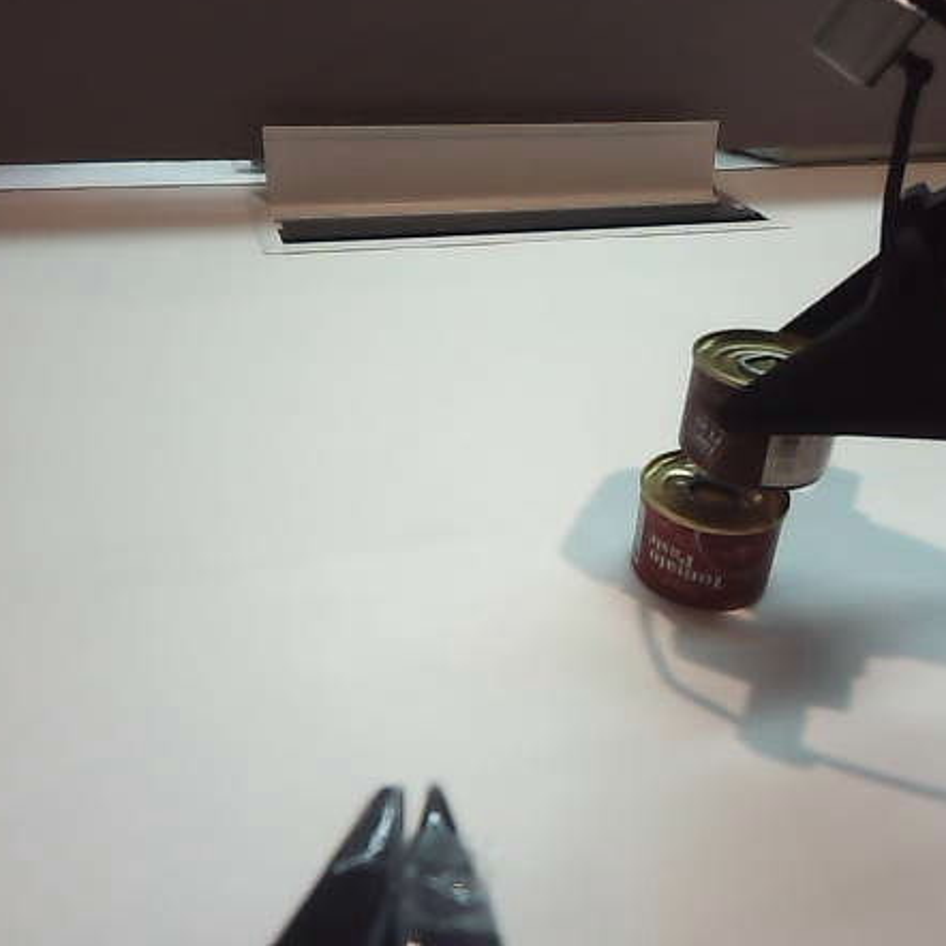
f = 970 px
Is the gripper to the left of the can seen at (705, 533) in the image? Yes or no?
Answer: yes
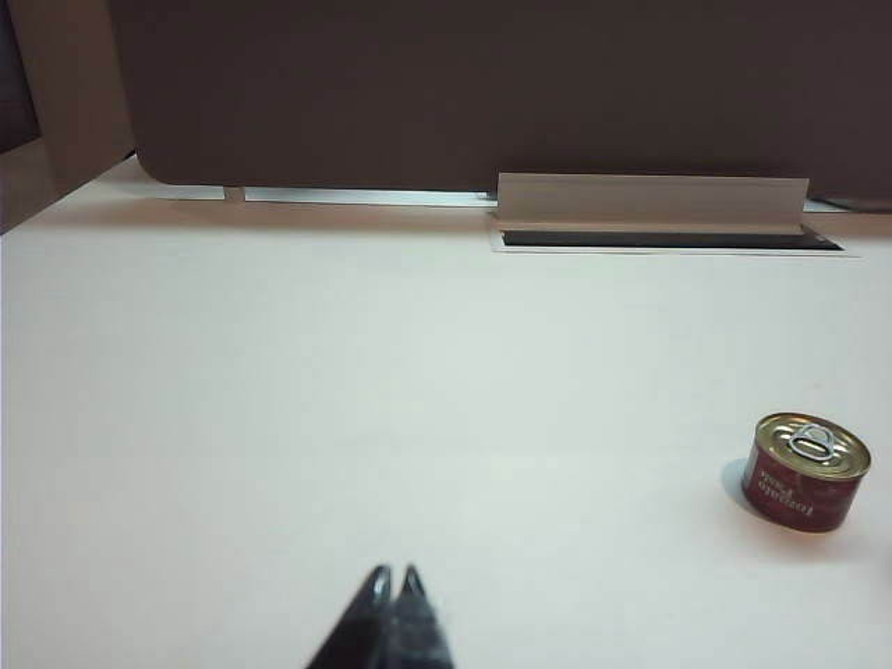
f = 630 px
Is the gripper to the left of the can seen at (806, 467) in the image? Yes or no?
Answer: yes
